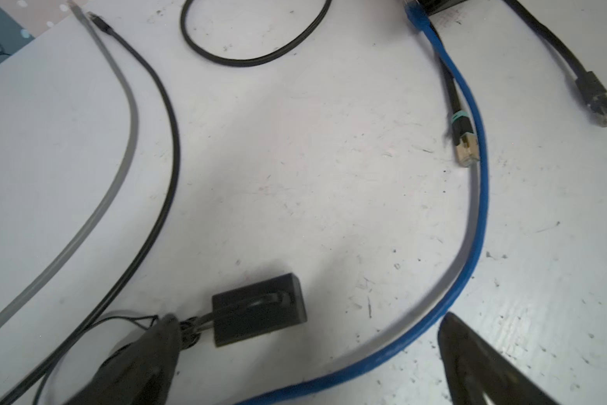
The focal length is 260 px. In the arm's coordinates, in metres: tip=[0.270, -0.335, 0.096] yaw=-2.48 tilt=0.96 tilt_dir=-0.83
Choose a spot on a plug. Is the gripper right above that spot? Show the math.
Plug: pixel (597, 101)
Going straight down, the gripper lands at: (320, 325)
Gap right in the picture ≈ 0.221 m
Gap up in the picture ≈ 0.139 m
Picture right, in the arm's axes = (cos(yaw), sin(yaw)) = (cos(-2.48), sin(-2.48)) = (-0.789, -0.614)
Picture up, in the arm's axes = (-sin(yaw), cos(yaw)) = (0.614, -0.789)
Move = gap right × picture right + gap up × picture up = 0.221 × (-0.789, -0.614) + 0.139 × (0.614, -0.789) = (-0.089, -0.245) m
Goal = tip + move = (0.270, -0.335) + (-0.089, -0.245) = (0.181, -0.580) m
Length of the move = √((-0.089)² + (-0.245)²) = 0.261 m
Lined up (within 0.02 m)? 0.261 ≥ 0.02, so no
